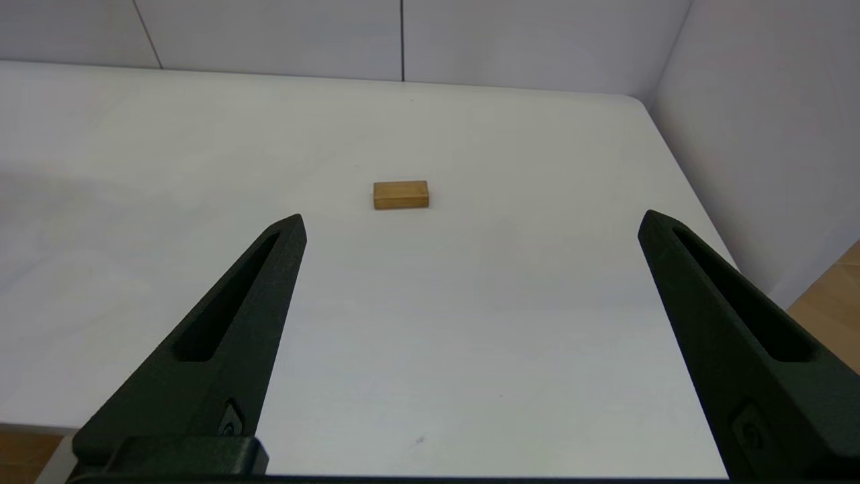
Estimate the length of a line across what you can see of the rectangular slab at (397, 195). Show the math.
Real size ≈ 5.7 cm
Edges: (372, 196), (427, 194)
Apparent size = √((427 - 372)² + (196 - 194)²) = 55 px
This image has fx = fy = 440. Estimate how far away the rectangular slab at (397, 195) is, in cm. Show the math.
Distance from the camera = focal length · real size / apparent size = 440 · 5.7 / 55 = 45.6 cm
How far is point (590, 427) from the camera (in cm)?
29.2
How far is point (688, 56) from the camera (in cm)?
57.0
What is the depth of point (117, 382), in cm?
31.2
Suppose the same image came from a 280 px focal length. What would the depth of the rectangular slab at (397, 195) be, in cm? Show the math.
Distance from the camera = focal length · real size / apparent size = 280 · 5.7 / 55 = 29.0 cm
